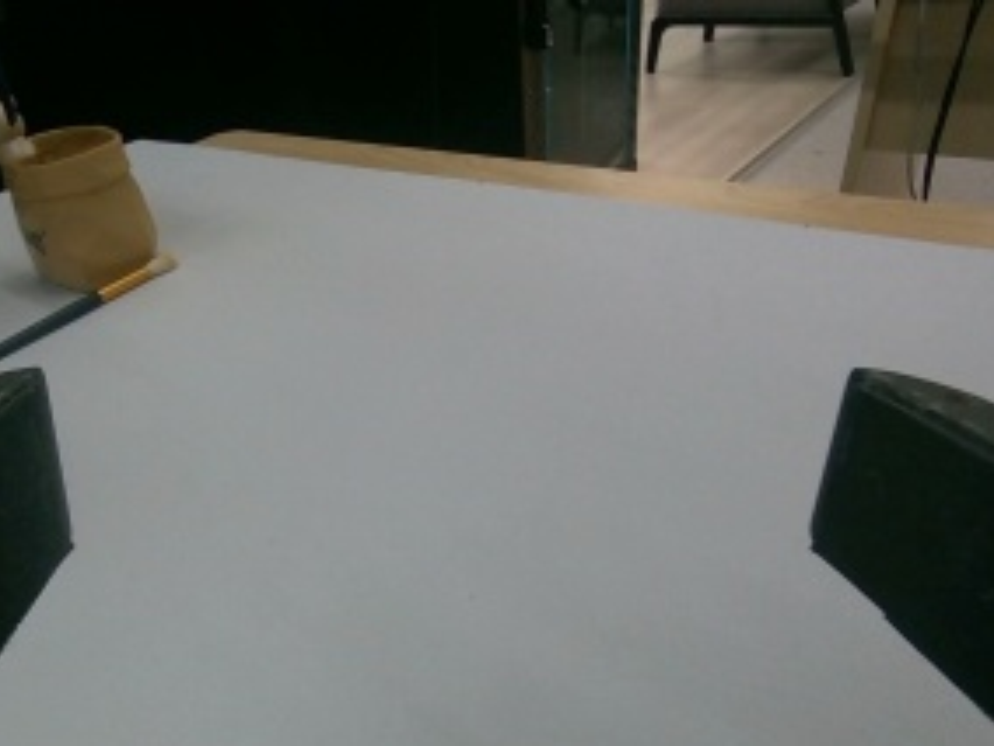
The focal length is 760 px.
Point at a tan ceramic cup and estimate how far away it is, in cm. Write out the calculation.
Position in the image: (85, 225)
Edge pixels: (23, 229), (134, 185)
Size in pixels = sqrt((134 - 23)**2 + (229 - 185)**2) = 119 px
Actual size ~ 6.8 cm
Distance from the camera = focal length * actual size / size in pixels = 760 * 6.8 / 119 = 43.4 cm
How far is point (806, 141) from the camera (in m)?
2.356
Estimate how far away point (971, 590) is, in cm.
7.2
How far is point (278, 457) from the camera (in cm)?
29.3
